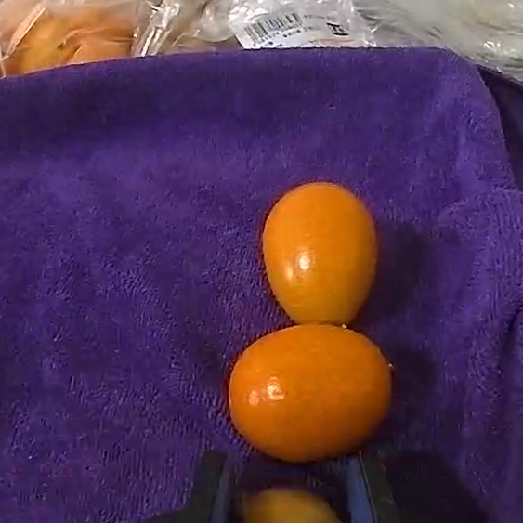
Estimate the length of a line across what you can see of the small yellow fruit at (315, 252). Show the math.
True size ≈ 3.0 cm
Edge pixels: (262, 250), (376, 255)
Size in pixels = √((376 - 262)² + (255 - 250)²) = 114 px
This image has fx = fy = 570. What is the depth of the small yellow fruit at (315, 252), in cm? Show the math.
Depth = focal length × true size / size in pixels = 570 × 3.0 / 114 = 15.0 cm
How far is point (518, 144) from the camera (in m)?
0.19
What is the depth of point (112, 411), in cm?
14.4
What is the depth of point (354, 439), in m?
0.12
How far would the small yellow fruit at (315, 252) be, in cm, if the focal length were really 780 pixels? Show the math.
Depth = focal length × true size / size in pixels = 780 × 3.0 / 114 = 20.5 cm
